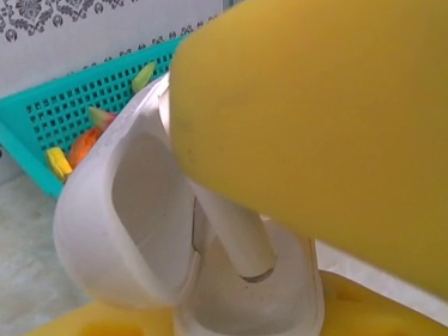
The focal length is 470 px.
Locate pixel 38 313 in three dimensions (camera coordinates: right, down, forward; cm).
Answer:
(-16.9, 13.3, 44.6)

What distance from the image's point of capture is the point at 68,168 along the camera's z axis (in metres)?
0.492

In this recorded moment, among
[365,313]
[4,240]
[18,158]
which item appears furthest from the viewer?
[4,240]

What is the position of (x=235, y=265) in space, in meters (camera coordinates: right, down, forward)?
(0.002, 0.014, 0.072)

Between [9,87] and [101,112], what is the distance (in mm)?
119

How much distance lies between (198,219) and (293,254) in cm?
1.6

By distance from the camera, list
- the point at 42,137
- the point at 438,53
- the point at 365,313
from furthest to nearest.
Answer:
1. the point at 42,137
2. the point at 365,313
3. the point at 438,53

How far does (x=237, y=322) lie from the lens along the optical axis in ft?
0.223

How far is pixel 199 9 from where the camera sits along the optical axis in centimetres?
73.6

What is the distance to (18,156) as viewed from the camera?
0.464m

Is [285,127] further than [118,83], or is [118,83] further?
[118,83]

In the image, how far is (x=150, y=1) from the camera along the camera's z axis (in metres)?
0.659

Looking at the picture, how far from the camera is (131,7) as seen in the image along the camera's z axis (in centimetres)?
63.9

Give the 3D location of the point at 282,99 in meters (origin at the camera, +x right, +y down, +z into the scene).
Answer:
(0.005, -0.006, 0.041)

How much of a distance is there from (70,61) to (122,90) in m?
0.078

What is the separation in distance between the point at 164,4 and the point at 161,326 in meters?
0.670

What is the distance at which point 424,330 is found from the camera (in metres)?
0.067

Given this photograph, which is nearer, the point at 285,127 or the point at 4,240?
the point at 285,127

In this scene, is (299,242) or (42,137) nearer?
(299,242)

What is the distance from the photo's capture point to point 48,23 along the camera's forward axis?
1.842ft

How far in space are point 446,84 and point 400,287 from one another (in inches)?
18.09

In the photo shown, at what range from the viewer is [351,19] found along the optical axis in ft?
0.117

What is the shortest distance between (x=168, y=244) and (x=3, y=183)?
597 mm
